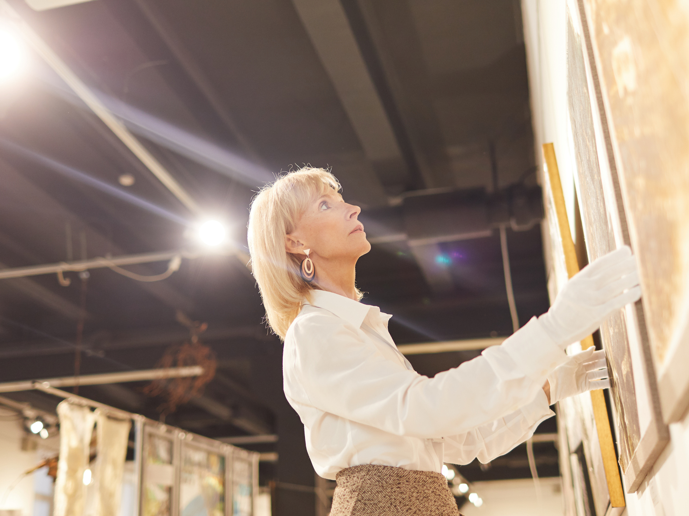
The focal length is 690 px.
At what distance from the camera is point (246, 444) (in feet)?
52.9

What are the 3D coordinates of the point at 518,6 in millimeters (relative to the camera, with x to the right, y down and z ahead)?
(884, -1283, 3501)

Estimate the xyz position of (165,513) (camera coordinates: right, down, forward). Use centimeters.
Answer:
(-160, 229, 616)

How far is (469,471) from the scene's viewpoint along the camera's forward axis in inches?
689

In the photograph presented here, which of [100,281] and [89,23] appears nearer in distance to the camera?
[89,23]

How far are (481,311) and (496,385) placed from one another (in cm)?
640

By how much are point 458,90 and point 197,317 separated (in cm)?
454

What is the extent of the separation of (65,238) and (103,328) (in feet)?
6.68

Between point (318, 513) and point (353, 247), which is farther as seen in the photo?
point (318, 513)

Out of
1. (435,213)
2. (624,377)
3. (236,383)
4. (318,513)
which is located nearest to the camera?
(624,377)

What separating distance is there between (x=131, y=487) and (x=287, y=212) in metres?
14.5

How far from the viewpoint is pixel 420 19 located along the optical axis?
140 inches

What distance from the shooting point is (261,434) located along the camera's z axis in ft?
48.3

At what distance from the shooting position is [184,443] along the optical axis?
669 cm

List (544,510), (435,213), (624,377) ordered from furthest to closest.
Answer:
1. (544,510)
2. (435,213)
3. (624,377)

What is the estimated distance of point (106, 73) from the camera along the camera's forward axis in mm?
3846

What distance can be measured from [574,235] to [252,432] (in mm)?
13433

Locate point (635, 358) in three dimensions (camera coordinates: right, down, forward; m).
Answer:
(0.38, 0.13, 0.92)

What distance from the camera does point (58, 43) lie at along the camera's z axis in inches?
140

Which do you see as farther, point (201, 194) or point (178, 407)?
point (178, 407)

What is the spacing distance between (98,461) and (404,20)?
16.1ft

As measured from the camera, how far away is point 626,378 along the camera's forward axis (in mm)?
1079

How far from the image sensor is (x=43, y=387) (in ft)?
23.2
